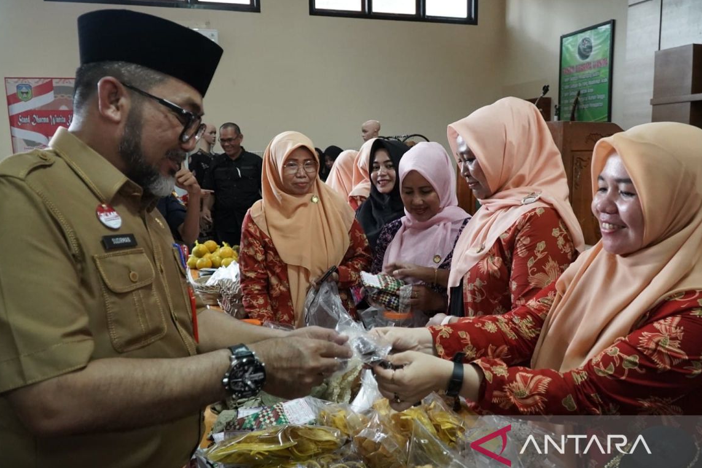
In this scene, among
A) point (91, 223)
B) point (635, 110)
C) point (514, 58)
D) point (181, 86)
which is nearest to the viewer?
point (91, 223)

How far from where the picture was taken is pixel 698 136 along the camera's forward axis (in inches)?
51.5

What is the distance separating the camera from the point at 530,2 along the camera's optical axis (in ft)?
25.9

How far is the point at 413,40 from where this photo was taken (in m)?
8.31

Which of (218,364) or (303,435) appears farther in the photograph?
(303,435)

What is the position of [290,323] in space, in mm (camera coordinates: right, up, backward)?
(-306, -454, -2647)

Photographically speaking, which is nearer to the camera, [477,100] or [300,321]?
[300,321]

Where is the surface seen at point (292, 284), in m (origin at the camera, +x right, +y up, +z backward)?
(-0.30, -0.26, -2.68)

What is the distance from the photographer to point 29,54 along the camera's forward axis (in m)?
6.88

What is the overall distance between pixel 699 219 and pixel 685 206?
48 millimetres

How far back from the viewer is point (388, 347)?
1.48 meters

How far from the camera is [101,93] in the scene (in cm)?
113

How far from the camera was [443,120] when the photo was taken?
8574mm

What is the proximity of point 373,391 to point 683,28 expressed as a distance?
549 cm

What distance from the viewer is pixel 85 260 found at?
1.00 meters

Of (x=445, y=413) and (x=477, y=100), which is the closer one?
(x=445, y=413)

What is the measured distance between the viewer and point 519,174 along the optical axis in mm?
2068

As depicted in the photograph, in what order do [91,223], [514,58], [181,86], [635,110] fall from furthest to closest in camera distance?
[514,58]
[635,110]
[181,86]
[91,223]

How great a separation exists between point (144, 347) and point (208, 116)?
22.7 ft

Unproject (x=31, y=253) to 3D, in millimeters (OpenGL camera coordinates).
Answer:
(-554, -33, -903)

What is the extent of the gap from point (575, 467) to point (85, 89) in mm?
1310

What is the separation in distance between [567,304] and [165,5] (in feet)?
24.2

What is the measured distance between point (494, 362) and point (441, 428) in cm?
23
